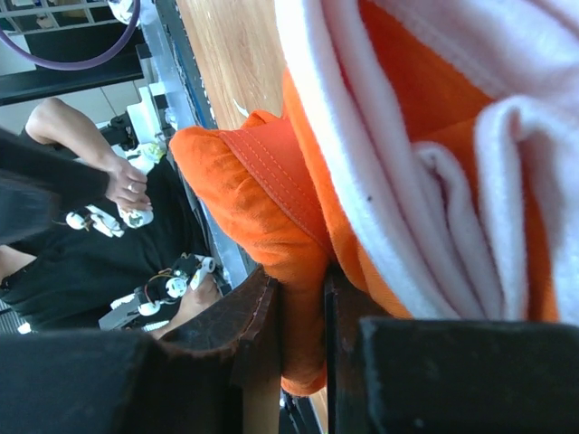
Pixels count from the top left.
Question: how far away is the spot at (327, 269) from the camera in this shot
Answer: around 11.3 cm

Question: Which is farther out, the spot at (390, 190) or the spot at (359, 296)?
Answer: the spot at (359, 296)

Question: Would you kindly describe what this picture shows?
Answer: Dark gripper fingers pinch a piece of orange cloth beside pale folded fabric on a wooden surface, while a person in black holding white devices is visible at the left.

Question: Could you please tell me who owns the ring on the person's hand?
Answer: Sorry, the photo can't show that.

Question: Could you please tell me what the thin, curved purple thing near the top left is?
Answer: It looks like a purple cable or tube.

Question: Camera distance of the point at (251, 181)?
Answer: around 10.9 cm

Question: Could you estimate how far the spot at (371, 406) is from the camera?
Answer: around 3.0 cm

